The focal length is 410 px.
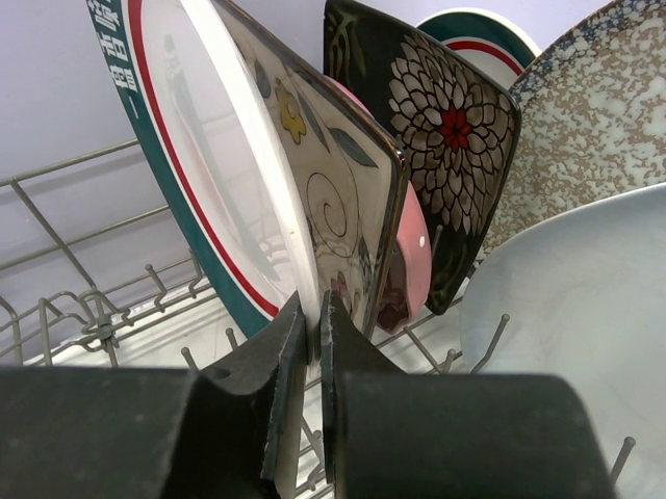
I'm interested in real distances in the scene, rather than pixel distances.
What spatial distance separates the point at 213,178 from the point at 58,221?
0.591ft

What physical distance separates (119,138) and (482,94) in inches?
10.00

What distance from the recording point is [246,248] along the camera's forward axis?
8.82 inches

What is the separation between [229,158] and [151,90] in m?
0.074

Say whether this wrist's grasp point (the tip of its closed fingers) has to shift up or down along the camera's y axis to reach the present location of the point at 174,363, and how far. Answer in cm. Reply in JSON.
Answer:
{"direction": "down", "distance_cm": 7.8}

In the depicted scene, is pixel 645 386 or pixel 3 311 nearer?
pixel 645 386

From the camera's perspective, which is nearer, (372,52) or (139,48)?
(139,48)

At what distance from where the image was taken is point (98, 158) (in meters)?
0.304

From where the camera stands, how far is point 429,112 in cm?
27.7

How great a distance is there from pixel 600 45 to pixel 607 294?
126 mm

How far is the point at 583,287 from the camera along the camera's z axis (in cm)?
21.2

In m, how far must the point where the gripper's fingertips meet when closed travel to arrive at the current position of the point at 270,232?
0.054

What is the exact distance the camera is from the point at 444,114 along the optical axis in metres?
0.265

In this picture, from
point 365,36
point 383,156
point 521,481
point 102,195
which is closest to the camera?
point 521,481

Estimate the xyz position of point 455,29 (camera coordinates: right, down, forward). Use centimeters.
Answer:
(8.9, -16.5, 29.5)

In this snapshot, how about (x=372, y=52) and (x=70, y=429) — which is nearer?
(x=70, y=429)

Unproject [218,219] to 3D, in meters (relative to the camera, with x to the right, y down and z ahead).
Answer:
(-0.068, -0.021, 0.240)

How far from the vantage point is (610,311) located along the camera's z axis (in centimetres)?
20.2

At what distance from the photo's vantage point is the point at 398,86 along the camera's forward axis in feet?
0.965

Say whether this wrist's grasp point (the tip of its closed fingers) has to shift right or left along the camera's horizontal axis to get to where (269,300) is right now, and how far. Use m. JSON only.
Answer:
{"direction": "left", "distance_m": 0.028}

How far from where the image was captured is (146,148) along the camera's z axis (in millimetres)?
254

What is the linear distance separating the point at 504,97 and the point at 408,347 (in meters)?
0.214

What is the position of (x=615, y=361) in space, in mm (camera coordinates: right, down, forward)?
(144, 54, 206)

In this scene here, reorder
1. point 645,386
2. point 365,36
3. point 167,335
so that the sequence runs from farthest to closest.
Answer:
point 167,335, point 365,36, point 645,386

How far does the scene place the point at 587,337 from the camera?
0.712 ft

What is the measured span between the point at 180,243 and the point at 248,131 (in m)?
0.305

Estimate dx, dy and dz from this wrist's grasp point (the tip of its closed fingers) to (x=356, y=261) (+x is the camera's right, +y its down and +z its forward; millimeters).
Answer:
(18, -14, 59)
